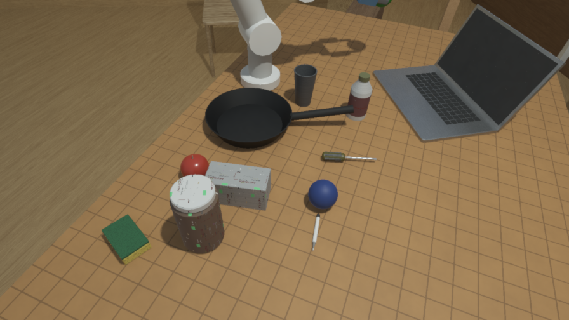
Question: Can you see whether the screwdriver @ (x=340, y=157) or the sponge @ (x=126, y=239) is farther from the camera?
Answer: The screwdriver.

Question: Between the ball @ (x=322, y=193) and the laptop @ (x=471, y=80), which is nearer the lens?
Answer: The ball.

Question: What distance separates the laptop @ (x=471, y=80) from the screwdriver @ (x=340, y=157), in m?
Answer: About 0.545 m.

